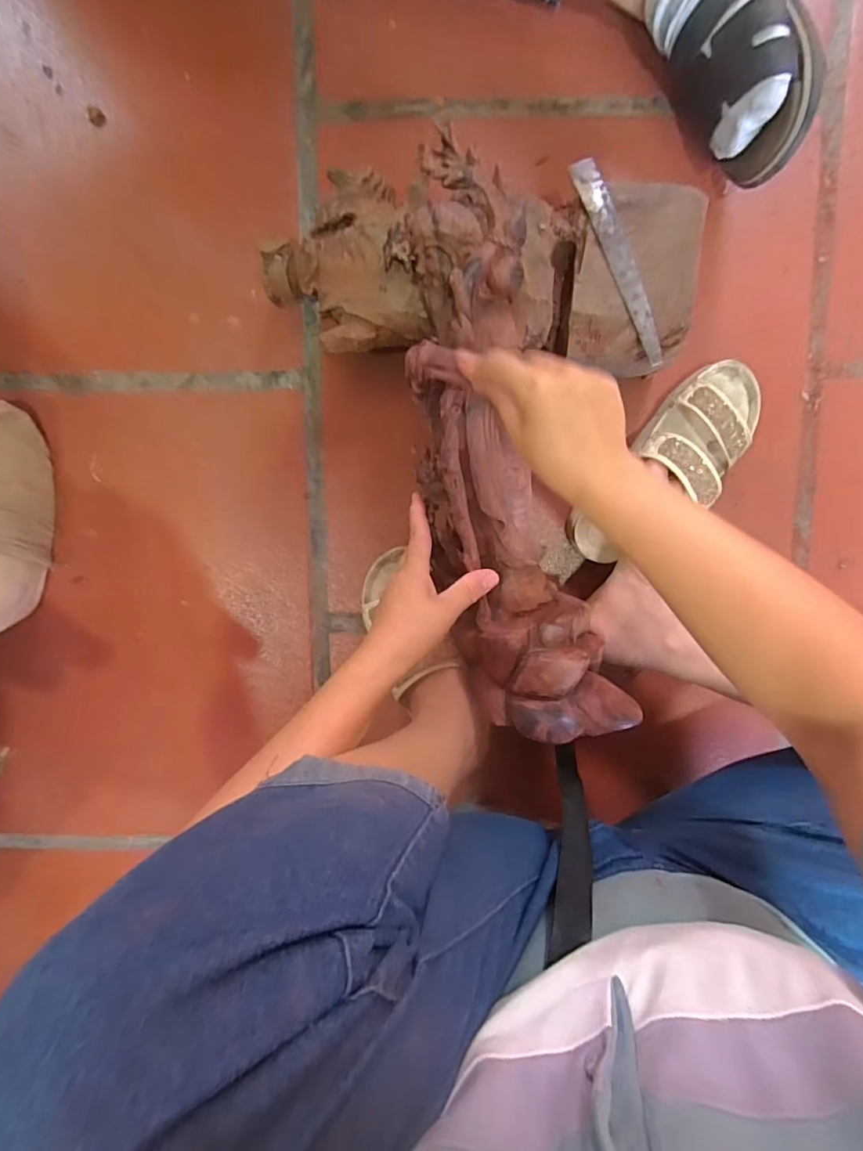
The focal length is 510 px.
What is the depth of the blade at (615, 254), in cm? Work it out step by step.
Opposite edges: (585, 158), (649, 372)
Actual size ≈ 18.6 cm
Size in pixels = √((649 − 585)² + (372 − 158)²) = 223 px
Distance = focal length × actual size ÷ size in pixels = 510 × 18.6 ÷ 223 = 42.5 cm
